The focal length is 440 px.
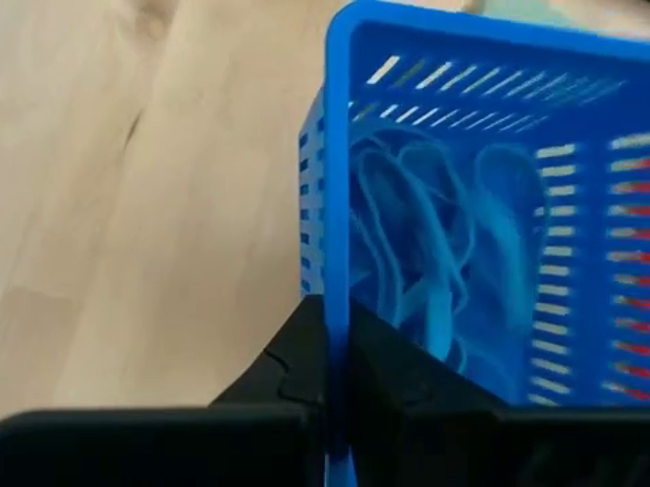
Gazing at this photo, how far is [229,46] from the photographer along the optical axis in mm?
322

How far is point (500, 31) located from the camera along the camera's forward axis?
10.9 cm

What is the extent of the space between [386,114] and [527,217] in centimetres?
7.2

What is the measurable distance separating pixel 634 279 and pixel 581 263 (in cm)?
1.8

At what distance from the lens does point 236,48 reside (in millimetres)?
324

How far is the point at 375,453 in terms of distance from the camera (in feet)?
0.24

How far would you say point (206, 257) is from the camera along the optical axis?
29.6 cm

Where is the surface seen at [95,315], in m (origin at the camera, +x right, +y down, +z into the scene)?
(-0.146, 0.046, 0.268)

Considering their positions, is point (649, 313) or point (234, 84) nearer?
point (649, 313)

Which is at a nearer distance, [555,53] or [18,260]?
[555,53]

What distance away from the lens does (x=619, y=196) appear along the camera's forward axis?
0.16 metres

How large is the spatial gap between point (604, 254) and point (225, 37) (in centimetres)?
28.4

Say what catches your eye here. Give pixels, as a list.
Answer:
- blue slatted basket (511,203)

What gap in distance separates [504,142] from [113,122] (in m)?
0.24

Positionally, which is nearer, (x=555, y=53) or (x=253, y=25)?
(x=555, y=53)

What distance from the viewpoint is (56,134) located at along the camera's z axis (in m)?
0.28

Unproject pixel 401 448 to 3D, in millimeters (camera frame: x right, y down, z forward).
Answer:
(10, 28, 61)

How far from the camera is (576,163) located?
6.78 inches
